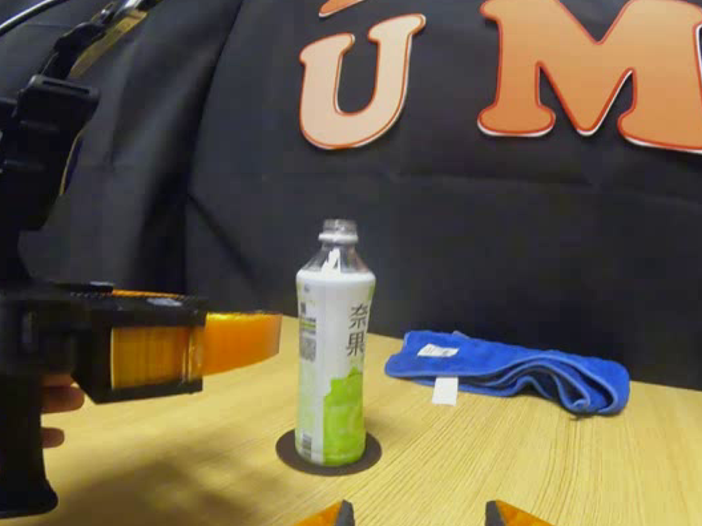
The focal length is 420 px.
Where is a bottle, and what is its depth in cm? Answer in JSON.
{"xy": [337, 282], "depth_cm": 29.1}
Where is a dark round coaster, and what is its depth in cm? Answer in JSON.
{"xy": [295, 461], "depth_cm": 32.6}
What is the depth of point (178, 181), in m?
0.85
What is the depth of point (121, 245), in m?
0.76
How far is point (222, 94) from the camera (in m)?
0.83
